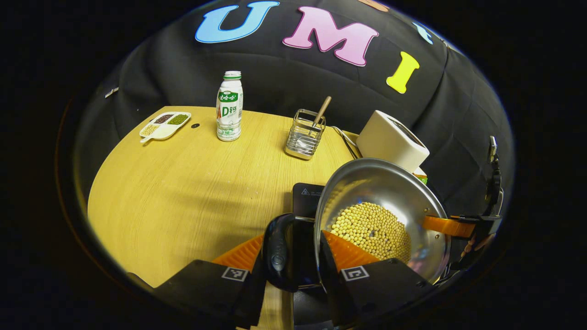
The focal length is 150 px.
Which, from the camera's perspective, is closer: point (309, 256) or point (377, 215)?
point (309, 256)

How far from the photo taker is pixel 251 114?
0.499m

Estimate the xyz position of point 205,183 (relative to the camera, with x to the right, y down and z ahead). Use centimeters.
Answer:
(-17.6, 3.5, 25.3)

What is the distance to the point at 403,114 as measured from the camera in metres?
0.630

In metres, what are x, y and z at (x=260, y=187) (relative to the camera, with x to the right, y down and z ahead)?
(-0.065, 0.044, 0.281)

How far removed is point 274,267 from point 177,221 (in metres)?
0.216

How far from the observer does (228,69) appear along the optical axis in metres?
0.424

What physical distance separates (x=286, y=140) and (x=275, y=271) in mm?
386

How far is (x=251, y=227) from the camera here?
21.8cm

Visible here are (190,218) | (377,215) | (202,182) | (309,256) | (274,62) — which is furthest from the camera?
(274,62)

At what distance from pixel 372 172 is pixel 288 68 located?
0.533m

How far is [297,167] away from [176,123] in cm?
40.8

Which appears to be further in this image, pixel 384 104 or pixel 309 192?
pixel 384 104

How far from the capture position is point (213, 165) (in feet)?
0.952

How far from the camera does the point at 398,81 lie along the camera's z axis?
47.0 cm

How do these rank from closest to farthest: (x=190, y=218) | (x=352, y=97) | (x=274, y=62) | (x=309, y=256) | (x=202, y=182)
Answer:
(x=309, y=256) < (x=190, y=218) < (x=202, y=182) < (x=274, y=62) < (x=352, y=97)

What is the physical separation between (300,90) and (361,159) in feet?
1.586

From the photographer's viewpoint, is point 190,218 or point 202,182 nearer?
point 190,218

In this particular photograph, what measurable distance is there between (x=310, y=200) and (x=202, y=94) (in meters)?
0.648

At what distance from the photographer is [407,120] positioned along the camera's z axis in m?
0.661

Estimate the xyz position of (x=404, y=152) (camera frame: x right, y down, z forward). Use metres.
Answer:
(0.258, -0.040, 0.269)

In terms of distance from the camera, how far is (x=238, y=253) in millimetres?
88

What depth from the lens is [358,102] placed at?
573mm
